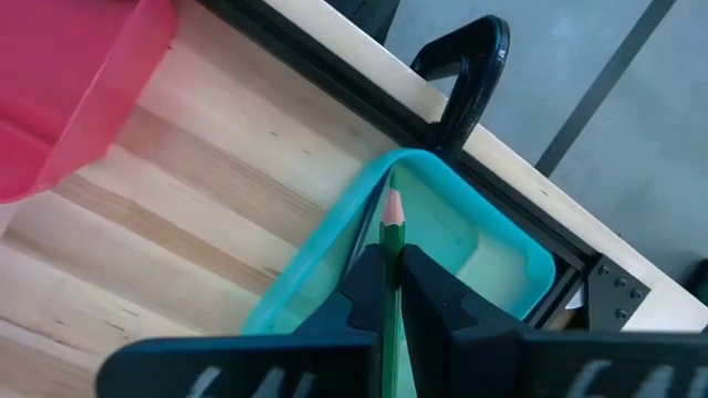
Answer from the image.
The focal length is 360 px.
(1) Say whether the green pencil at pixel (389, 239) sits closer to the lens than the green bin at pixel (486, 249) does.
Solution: yes
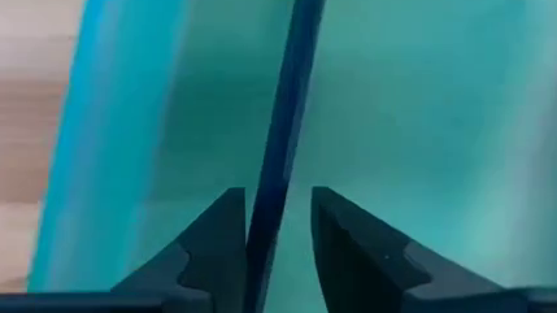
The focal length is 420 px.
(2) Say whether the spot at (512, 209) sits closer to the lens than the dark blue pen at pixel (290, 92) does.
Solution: no
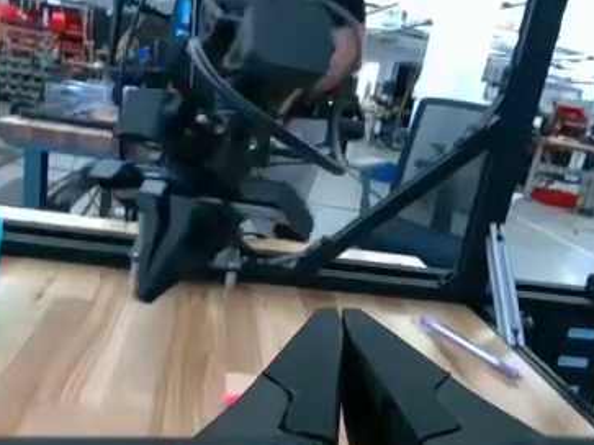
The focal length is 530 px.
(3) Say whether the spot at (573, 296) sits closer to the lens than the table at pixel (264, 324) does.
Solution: no
